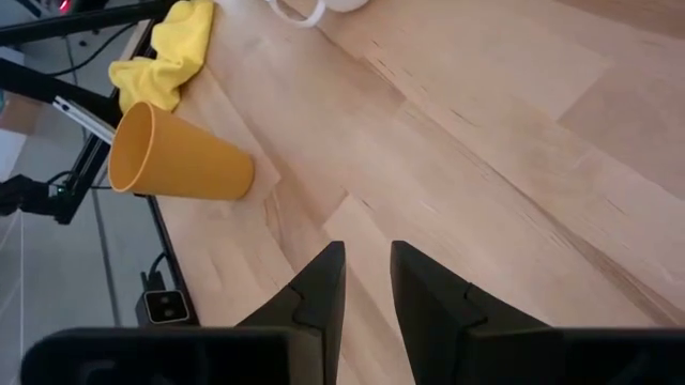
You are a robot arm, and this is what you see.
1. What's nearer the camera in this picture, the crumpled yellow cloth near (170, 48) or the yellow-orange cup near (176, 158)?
Going with the yellow-orange cup.
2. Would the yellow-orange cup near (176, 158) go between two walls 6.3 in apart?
Yes
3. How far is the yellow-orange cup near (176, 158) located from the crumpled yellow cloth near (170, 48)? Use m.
Best guess: 0.312 m.
